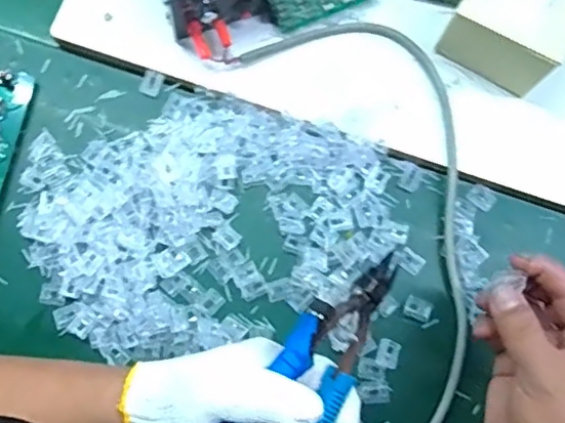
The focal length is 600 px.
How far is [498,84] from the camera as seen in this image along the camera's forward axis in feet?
1.68

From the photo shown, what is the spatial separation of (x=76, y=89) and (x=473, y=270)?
360 millimetres

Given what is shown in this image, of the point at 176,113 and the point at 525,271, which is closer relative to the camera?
the point at 525,271

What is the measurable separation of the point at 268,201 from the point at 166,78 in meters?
0.14

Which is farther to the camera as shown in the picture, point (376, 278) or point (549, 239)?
point (549, 239)

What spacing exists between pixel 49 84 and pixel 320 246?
267 mm

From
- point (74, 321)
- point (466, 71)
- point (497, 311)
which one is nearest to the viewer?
point (497, 311)

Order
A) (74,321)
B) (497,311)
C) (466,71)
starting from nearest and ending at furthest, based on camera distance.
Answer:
(497,311)
(74,321)
(466,71)

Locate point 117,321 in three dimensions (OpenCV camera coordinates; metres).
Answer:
(-0.129, 0.085, 0.463)

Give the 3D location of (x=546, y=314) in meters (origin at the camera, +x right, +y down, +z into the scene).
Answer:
(0.181, 0.071, 0.427)

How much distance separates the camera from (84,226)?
0.47m

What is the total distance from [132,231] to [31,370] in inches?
5.00

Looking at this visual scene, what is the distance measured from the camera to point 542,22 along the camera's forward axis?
46.3 cm

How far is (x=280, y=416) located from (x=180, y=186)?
0.690ft

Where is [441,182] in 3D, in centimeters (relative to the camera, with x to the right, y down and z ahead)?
(13.1, -2.4, 50.6)

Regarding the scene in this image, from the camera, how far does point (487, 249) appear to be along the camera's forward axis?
0.50 meters

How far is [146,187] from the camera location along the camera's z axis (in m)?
0.48

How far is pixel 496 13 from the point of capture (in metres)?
0.46

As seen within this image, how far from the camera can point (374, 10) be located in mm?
522

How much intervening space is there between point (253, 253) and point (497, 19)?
0.26 meters

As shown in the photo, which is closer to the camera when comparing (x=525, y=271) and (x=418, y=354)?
(x=525, y=271)

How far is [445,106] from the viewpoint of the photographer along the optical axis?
50.7 cm

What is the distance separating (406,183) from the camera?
505 mm
